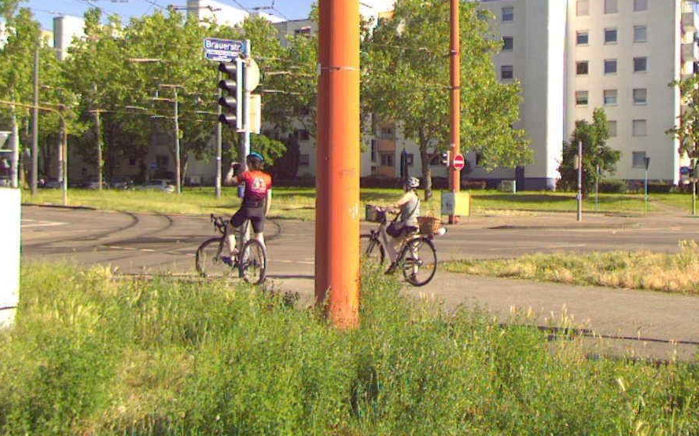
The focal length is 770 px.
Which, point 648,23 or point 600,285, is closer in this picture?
point 600,285

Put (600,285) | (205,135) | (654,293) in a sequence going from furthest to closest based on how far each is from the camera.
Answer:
1. (205,135)
2. (600,285)
3. (654,293)

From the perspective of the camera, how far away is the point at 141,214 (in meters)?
33.2

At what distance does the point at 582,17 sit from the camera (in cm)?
7133

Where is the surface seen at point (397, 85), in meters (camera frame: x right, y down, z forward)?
(3.23, -8.54, 51.19)

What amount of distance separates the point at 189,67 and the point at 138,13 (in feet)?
33.2

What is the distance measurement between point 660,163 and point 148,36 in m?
45.1

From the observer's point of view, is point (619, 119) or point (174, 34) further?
point (619, 119)

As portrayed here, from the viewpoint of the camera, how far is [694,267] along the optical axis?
1143 cm

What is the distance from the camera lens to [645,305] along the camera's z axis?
931 centimetres

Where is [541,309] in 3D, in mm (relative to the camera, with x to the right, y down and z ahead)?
(2280, 1029, 9150)

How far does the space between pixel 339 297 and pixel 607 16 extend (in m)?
69.6

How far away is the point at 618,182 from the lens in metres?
65.5

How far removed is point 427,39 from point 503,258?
41289 mm

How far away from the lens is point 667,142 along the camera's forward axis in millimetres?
68043

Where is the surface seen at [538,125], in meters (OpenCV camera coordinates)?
(17.29, -8.19, 69.66)

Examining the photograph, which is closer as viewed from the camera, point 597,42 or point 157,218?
point 157,218

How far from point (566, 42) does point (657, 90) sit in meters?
9.54

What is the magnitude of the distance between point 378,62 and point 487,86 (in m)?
8.80

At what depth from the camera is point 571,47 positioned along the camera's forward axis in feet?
236

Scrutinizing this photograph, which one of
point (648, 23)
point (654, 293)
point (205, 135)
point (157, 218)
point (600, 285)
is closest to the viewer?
point (654, 293)

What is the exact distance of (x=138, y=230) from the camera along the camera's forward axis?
24.8m

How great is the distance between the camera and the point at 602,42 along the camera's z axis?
7044 centimetres
